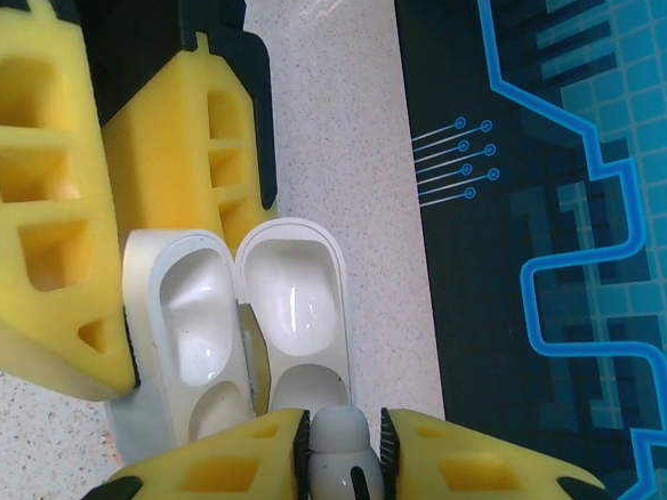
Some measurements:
> How far off is the open case @ (296, 314) from whoever took this picture?
[1] 9.0 centimetres
[2] 15.2 centimetres
[1] 9.0 centimetres
> So how far away from us is the earbud @ (347, 491) in this picture?
[1] 11.1 centimetres
[2] 7.9 centimetres
[3] 15.7 centimetres
[2] 7.9 centimetres
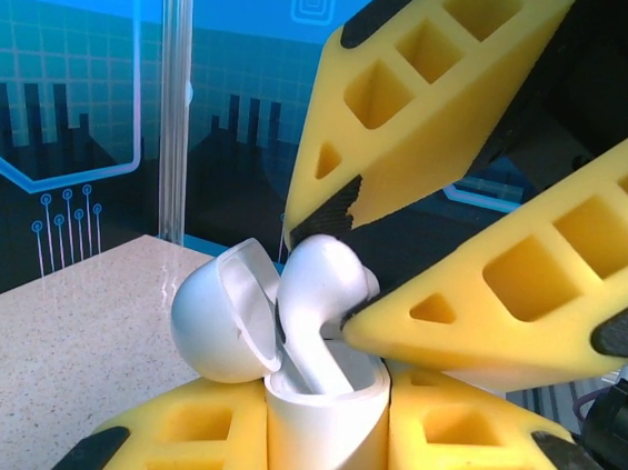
> How far off is the white charging case @ (325, 431) from whoever took this picture?
[1] 6.5 centimetres
[2] 2.7 centimetres
[3] 4.2 centimetres
[1] 6.5 centimetres
> So how far away from us is pixel (299, 79) in this picture?
[1] 73.8 centimetres
[2] 35.1 centimetres
[1] 73.8 centimetres
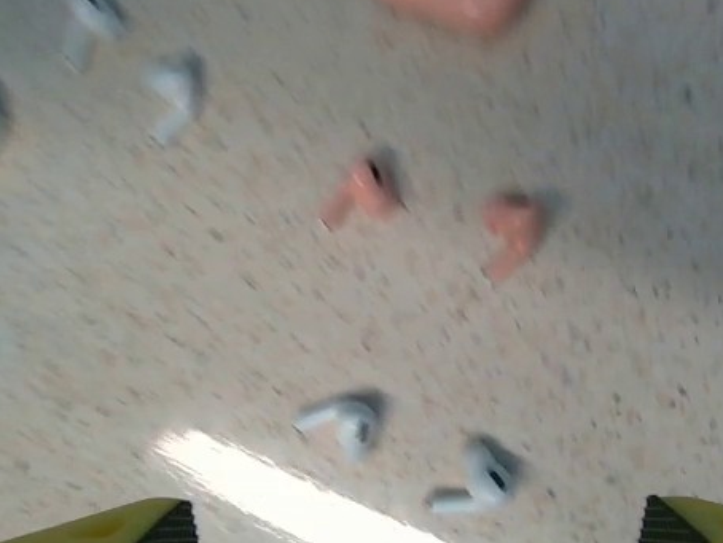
> How far off is pixel (550, 363) from whoever took this picture?
[1] 21.4 centimetres
[2] 2.1 centimetres
[3] 9.8 centimetres
[4] 4.5 centimetres
[1] 21.4 centimetres
> So how far away from us is pixel (441, 193) in this picture?
[1] 22.9 centimetres
[2] 37.4 centimetres
[3] 61.0 centimetres
[4] 14.0 centimetres
[1] 22.9 centimetres
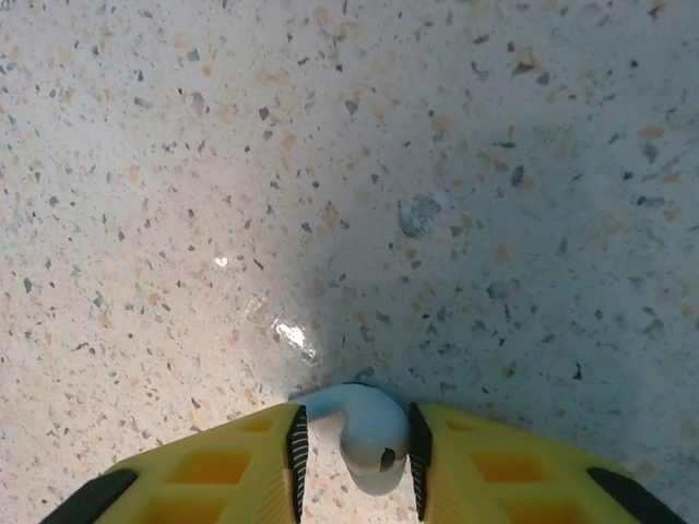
> How far off is the speckled tabletop @ (328, 164) from whoever took this picture?
[1] 9.0 centimetres
[2] 4.6 centimetres
[3] 34.0 centimetres
[4] 17.5 centimetres
[1] 9.0 centimetres
> So how far away from us is pixel (436, 306) in this picture?
[1] 16.0 centimetres
[2] 29.4 centimetres
[3] 8.8 centimetres
[4] 53.8 centimetres
[3] 8.8 centimetres
